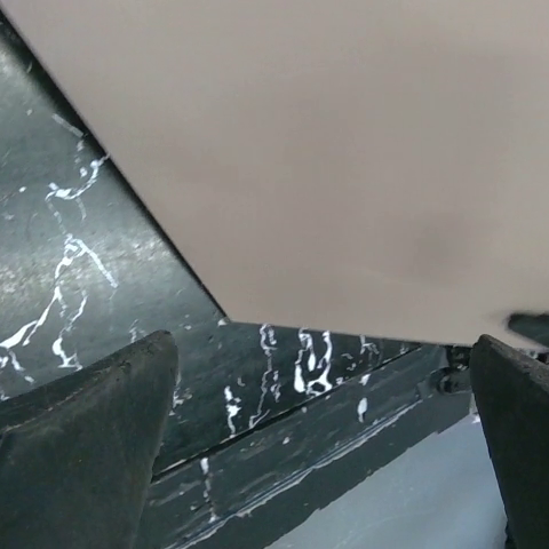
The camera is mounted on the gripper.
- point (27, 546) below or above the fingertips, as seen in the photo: below
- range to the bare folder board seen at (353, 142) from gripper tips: 8 cm
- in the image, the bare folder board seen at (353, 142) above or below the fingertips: above
